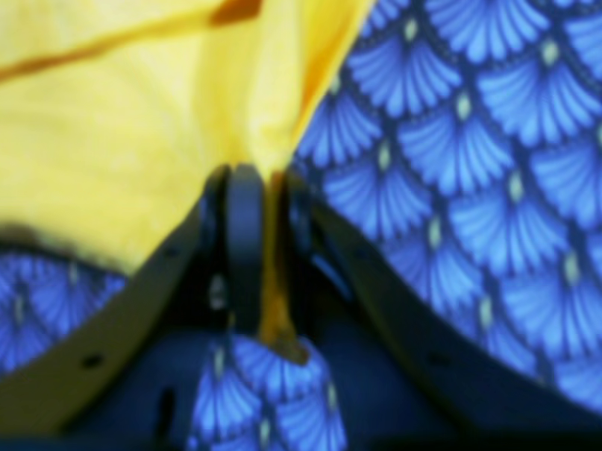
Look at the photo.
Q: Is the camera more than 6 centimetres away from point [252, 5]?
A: Yes.
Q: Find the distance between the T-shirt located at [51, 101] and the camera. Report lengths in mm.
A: ~128 millimetres.
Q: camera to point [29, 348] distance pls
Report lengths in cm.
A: ~14.4 centimetres.
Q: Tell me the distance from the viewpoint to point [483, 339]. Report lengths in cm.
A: ~13.2 centimetres.
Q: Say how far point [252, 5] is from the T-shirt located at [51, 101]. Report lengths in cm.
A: ~7.2 centimetres.
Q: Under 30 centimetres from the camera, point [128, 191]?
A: Yes.
